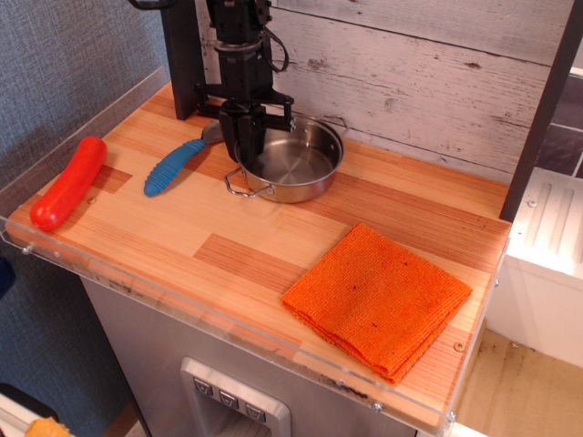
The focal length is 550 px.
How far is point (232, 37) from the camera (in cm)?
46.2
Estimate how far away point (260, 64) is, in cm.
49.0
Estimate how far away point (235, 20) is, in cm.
45.4
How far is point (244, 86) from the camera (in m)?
0.481
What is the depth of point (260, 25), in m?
0.463
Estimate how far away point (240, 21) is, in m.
0.453
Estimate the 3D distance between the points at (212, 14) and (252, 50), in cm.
4.6
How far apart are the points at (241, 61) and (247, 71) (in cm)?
1.0
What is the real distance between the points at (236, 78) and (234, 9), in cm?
5.8
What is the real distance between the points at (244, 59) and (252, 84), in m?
0.025
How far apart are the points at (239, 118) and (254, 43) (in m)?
0.072
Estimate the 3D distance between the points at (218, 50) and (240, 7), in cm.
4.0
